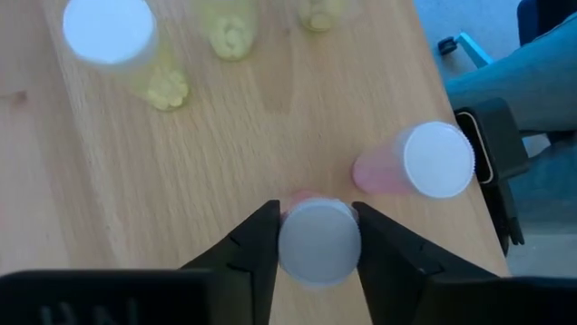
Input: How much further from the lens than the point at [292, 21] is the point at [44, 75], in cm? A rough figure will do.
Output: by 3 cm
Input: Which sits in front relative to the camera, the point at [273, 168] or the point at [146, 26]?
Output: The point at [146, 26].
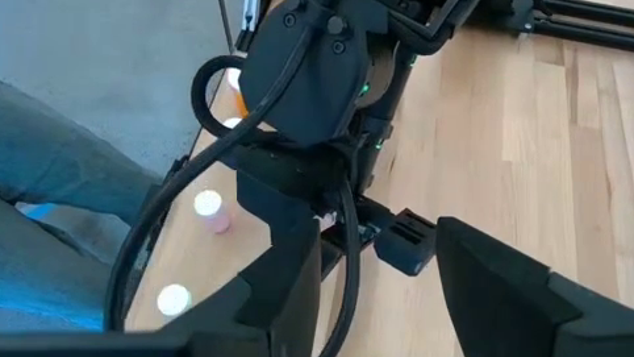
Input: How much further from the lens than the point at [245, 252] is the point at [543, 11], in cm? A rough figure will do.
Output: by 19 cm
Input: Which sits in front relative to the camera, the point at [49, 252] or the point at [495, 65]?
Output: The point at [495, 65].
